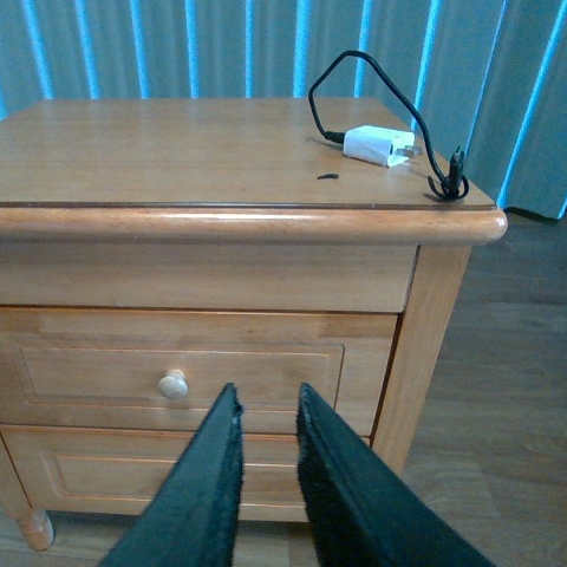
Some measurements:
**Question:** Comparing the white plug with the drawer at (53, 366), is it an error to call the white plug the smaller one? Return JSON.
**Answer:** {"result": "no"}

**Question:** To fix the centring error on the round knob, should the camera be rotated right or left? Return JSON.
**Answer:** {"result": "left"}

**Question:** Once the picture is rotated 180 degrees, which would have the larger top-origin y pixel value, the round knob or the white plug? Return JSON.
**Answer:** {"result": "the white plug"}

**Question:** Answer true or false: the white plug is to the right of the round knob. Return JSON.
**Answer:** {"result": "true"}

**Question:** If the arm's fingers were set just wide enough for the drawer at (53, 366), would they be too narrow for the white plug? Return JSON.
**Answer:** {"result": "no"}

**Question:** Does dragging the white plug leftward take it away from the middle of the image? Return JSON.
**Answer:** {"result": "no"}

